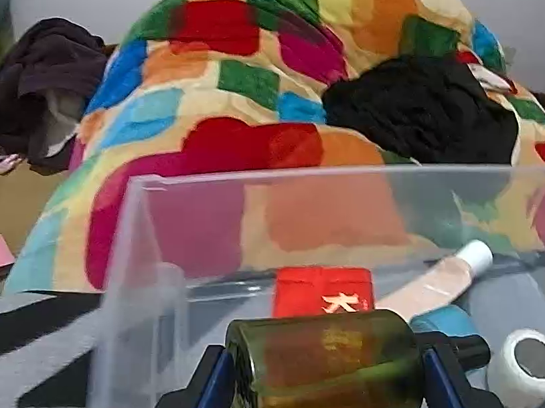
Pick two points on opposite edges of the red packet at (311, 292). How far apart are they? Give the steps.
Real size: about 5.3 cm
Edge pixels: (274, 292), (372, 292)
Size in the image = 372 - 274 = 98 px
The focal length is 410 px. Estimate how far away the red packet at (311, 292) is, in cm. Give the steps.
Depth = focal length * real size / size in the image = 410 * 5.3 / 98 = 22.2 cm
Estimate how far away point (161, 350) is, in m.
0.189
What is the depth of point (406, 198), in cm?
22.5
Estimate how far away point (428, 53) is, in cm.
74.5
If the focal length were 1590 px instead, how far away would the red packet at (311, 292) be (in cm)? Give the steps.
Depth = focal length * real size / size in the image = 1590 * 5.3 / 98 = 86.0 cm
